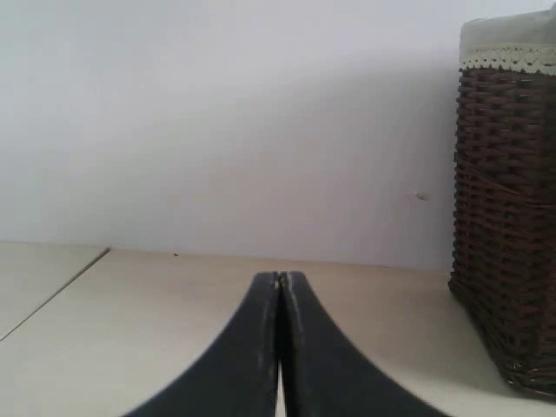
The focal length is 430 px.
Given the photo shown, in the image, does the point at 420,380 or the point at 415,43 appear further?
the point at 415,43

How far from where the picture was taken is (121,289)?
0.612 metres

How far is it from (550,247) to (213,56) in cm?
46.6

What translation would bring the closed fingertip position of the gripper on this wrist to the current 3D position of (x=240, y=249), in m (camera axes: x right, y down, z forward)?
(-0.061, 0.067, 0.579)

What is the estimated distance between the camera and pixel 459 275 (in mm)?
572

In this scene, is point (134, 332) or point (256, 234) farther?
point (256, 234)

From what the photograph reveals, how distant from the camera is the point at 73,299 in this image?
1.932 feet

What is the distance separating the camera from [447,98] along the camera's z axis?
578 millimetres

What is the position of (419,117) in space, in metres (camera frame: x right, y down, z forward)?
(0.197, -0.098, 0.591)

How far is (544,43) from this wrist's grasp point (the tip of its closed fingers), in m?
0.340

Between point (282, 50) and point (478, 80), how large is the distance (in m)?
0.254

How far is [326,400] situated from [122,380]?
446 millimetres

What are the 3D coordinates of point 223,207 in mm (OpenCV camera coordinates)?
(-84, 29, 679)

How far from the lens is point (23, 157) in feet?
2.306

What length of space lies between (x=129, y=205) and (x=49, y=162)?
0.144m

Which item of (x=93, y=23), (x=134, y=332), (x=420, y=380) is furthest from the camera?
(x=93, y=23)

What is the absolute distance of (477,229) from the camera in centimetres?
49.4

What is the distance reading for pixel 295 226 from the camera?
671 mm

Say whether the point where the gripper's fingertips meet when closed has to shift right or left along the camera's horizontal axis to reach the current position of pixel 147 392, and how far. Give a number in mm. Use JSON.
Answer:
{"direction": "left", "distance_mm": 129}

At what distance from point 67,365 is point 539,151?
19.90 inches

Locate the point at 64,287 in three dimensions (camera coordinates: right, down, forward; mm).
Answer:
(-304, 141, 620)

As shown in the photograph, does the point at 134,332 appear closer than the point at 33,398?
No

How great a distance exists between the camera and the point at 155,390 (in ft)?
1.401

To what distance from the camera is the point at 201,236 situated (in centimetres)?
70.1

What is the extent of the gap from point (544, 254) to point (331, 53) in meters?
0.354

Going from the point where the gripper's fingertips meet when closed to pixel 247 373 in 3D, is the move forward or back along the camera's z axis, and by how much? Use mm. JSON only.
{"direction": "back", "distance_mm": 50}

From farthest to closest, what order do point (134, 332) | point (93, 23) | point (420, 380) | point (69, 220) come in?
point (69, 220) > point (93, 23) > point (134, 332) > point (420, 380)
